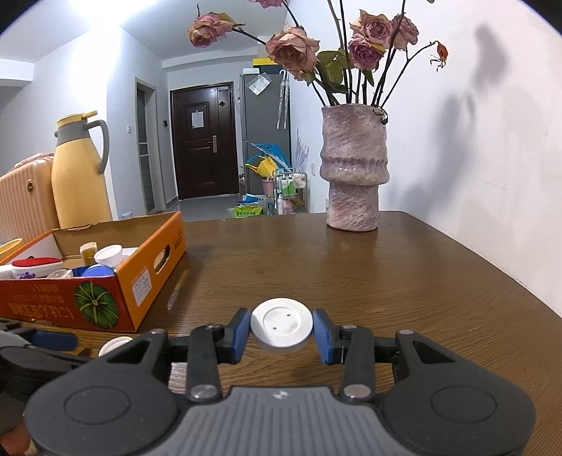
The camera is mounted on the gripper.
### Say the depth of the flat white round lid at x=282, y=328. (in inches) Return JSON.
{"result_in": 5.5}

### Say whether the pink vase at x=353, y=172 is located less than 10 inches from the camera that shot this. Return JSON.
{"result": false}

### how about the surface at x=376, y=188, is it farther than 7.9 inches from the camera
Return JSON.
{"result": true}

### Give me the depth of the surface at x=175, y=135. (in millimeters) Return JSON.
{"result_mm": 4153}

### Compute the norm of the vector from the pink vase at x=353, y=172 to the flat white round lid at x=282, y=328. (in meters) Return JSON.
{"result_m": 0.370}

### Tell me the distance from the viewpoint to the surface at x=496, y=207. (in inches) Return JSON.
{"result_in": 12.8}

